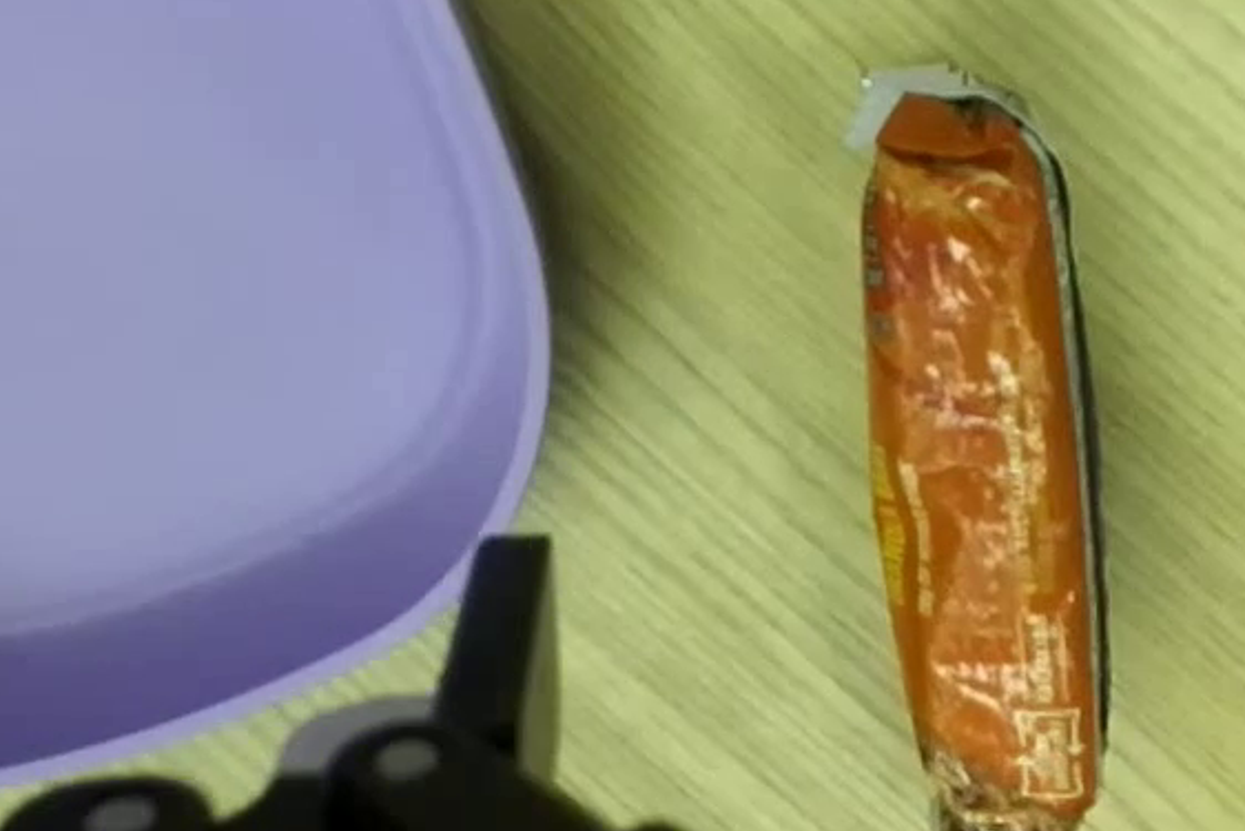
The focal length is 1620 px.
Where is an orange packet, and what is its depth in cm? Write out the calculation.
Position in the image: (984, 428)
Endpoints: (872, 507), (1094, 492)
Apparent span = sqrt((1094 - 872)^2 + (507 - 492)^2) = 223 px
Actual span: about 3.0 cm
Depth = focal length * actual span / apparent span = 1620 * 3.0 / 223 = 21.8 cm
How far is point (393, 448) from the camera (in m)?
0.266
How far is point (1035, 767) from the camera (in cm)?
22.4
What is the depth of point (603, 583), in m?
0.271
